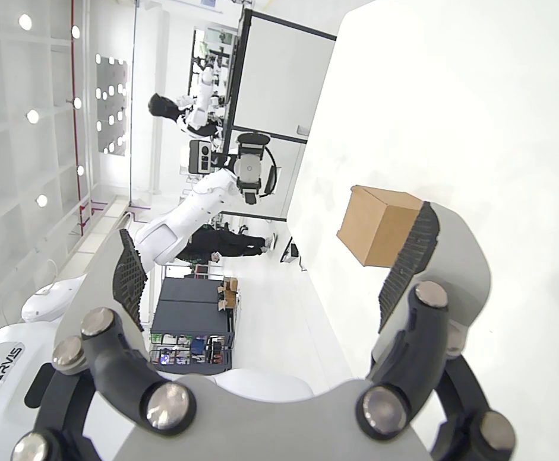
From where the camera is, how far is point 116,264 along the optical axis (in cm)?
9.8

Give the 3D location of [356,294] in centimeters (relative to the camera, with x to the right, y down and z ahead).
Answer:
(12.9, 10.9, 49.1)

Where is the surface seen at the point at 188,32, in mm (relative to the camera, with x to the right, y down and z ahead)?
(-2056, -4397, 5909)

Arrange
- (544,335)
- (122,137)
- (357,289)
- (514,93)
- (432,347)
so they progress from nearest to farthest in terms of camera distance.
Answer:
(432,347)
(544,335)
(514,93)
(357,289)
(122,137)

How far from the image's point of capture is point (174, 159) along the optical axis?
6666 millimetres

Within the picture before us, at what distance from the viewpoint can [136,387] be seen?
69 millimetres

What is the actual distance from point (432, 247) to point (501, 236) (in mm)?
244

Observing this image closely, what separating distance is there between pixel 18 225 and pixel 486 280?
7.056m

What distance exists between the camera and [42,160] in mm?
5418

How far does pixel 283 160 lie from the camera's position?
108.5 centimetres

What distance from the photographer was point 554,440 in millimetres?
194

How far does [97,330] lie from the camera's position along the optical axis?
0.256 feet

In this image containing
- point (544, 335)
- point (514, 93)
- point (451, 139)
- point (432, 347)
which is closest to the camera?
point (432, 347)

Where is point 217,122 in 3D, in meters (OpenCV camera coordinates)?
(-0.480, -0.811, 2.074)

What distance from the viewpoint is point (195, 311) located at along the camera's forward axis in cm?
470.9

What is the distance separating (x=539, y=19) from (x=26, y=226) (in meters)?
7.240

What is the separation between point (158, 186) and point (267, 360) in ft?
17.482

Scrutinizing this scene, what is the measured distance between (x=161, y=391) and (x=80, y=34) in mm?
8302

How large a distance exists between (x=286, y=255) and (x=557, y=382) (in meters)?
2.652

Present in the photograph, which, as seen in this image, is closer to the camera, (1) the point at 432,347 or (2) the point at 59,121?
(1) the point at 432,347

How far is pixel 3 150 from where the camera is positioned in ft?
14.810

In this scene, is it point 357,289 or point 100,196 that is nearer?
point 357,289
